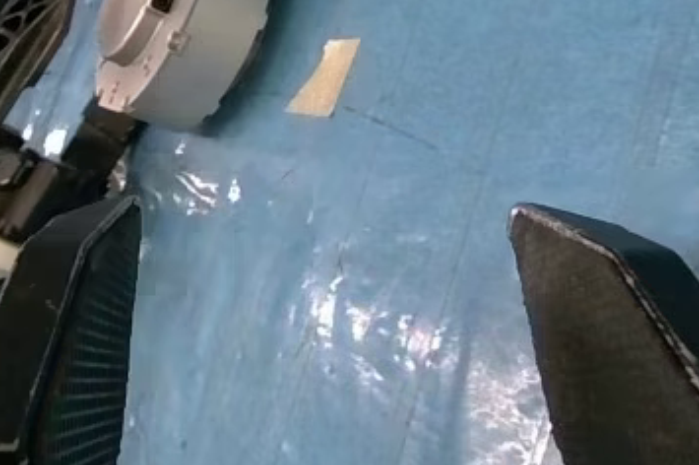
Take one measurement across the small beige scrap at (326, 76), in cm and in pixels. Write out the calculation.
Physical size ≈ 2.3 cm
Edges: (308, 114), (345, 40)
Size in the image = √((345 − 308)² + (114 − 40)²) = 83 px
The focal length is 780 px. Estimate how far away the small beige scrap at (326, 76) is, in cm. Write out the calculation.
Depth = focal length × physical size / size in the image = 780 × 2.3 / 83 = 21.6 cm
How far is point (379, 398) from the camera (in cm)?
16.3
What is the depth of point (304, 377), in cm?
18.6
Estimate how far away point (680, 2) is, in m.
0.131
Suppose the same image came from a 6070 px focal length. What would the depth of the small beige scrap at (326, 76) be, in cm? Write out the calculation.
Depth = focal length × physical size / size in the image = 6070 × 2.3 / 83 = 168.2 cm
